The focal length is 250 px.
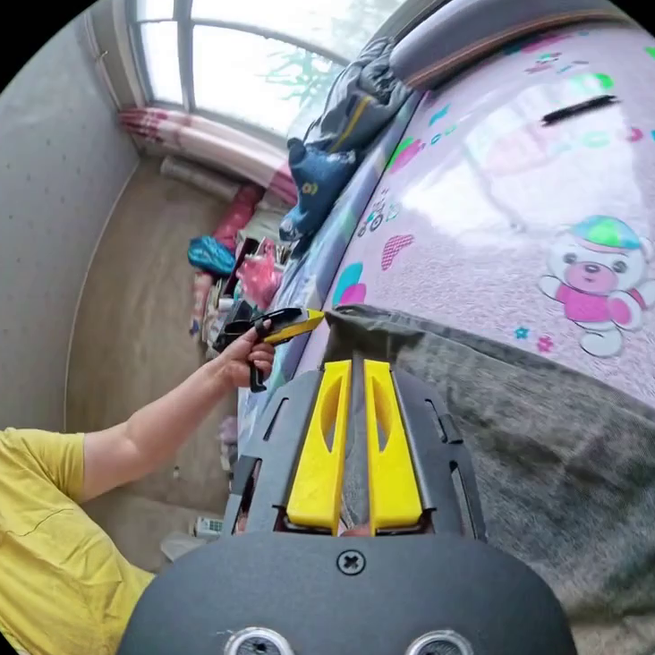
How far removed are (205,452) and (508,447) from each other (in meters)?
3.679

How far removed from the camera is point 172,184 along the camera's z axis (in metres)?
2.369

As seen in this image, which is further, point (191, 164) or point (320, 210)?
point (191, 164)

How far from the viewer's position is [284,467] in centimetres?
6.6

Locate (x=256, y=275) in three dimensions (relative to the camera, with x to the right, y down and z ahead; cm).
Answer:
(-42.9, -32.0, 149.4)

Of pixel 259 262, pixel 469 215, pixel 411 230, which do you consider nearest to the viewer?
pixel 469 215

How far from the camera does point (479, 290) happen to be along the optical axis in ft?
0.806

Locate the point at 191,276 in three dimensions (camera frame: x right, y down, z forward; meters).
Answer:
(-1.507, -0.595, 2.607)

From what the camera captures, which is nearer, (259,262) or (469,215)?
(469,215)

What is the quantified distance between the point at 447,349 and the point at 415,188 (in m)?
0.408

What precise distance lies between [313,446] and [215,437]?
11.537 ft

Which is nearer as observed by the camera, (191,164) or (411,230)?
(411,230)

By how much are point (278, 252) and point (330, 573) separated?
5.765 feet

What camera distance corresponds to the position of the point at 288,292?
108.4 cm

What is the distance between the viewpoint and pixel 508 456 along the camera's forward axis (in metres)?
0.136

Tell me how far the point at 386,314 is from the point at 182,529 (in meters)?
4.607

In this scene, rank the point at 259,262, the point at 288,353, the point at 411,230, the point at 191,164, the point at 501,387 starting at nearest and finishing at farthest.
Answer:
the point at 501,387 < the point at 411,230 < the point at 288,353 < the point at 259,262 < the point at 191,164

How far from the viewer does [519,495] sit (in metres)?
0.114

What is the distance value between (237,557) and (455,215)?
0.422 meters

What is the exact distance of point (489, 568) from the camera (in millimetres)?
29

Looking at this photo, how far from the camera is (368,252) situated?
1.885 feet

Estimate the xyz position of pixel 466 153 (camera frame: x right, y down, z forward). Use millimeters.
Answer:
(238, -325, 356)

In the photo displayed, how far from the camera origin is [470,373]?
0.203 m
